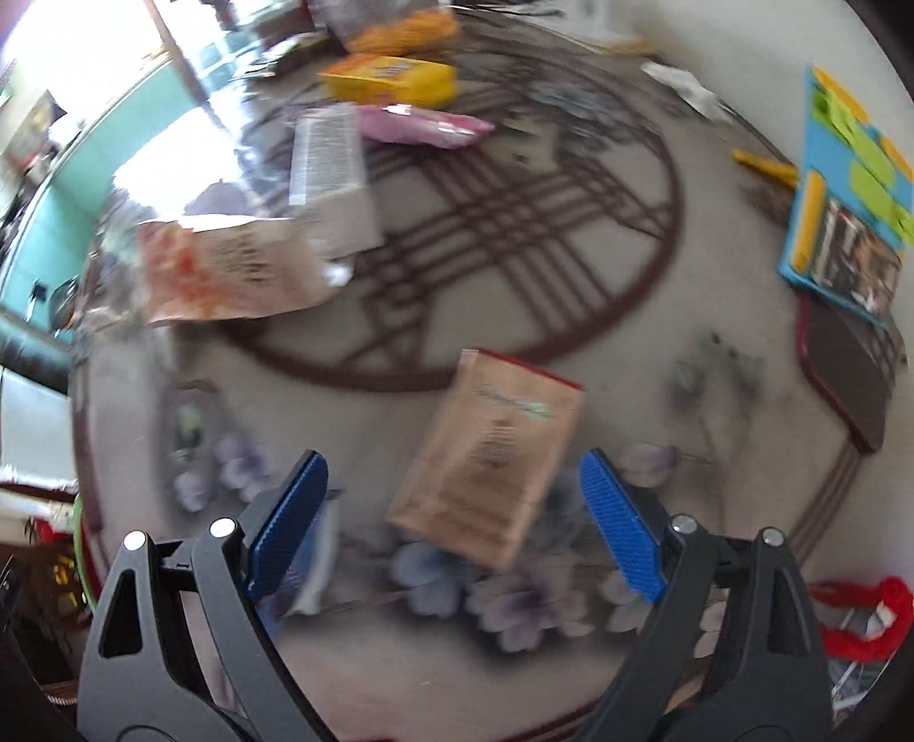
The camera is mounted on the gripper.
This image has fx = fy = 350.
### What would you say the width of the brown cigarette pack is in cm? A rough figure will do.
6

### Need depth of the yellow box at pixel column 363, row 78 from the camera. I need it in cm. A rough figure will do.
24

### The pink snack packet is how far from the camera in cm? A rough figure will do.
21

